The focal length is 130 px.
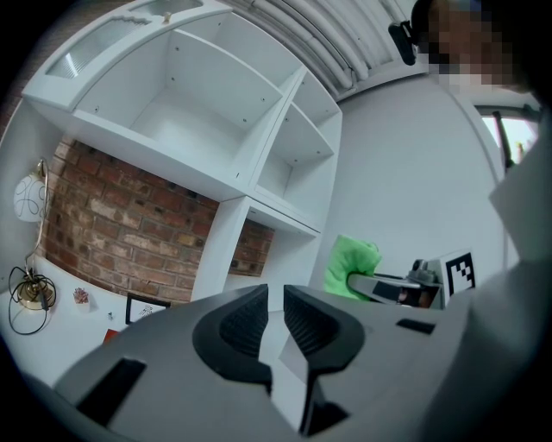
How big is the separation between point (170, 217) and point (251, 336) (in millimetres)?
503

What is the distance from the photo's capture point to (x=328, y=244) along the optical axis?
0.744 m

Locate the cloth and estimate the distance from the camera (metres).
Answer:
[348,266], 0.169 metres

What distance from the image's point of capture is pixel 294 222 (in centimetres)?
35.0

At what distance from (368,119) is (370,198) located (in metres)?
0.739

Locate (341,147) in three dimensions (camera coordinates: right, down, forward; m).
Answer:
(0.525, -0.583, 0.889)

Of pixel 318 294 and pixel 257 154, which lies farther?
pixel 257 154

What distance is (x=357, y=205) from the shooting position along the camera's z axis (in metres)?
0.685

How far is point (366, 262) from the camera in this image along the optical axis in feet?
0.487

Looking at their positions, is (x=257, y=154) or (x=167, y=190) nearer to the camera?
(x=257, y=154)

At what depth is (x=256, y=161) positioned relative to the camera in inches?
10.53

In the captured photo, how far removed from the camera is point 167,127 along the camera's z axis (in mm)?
312

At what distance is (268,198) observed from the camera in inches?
11.49

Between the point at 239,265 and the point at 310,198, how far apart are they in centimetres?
43.6

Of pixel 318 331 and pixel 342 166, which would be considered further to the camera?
pixel 342 166

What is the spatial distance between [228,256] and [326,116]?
80.4 cm

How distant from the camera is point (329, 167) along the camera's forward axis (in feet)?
1.549

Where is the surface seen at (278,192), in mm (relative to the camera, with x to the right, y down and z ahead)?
(11, -132, 612)
